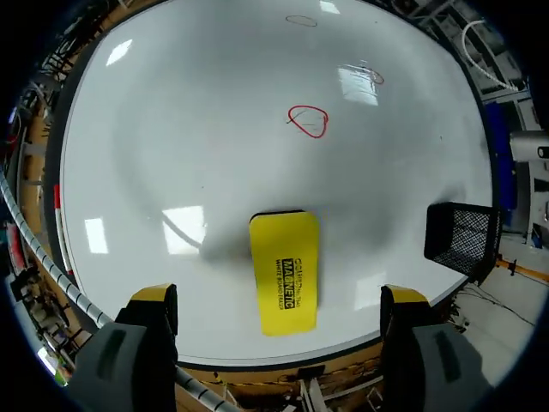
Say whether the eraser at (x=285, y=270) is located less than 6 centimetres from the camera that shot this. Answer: Nope.
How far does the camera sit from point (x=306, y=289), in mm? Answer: 132 millimetres.
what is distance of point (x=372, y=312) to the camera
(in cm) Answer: 17.4 centimetres.
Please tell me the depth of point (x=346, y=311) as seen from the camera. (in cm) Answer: 16.9 centimetres.
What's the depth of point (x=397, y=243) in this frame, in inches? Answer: 6.6 inches.
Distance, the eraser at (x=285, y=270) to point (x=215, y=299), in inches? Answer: 3.1 inches.
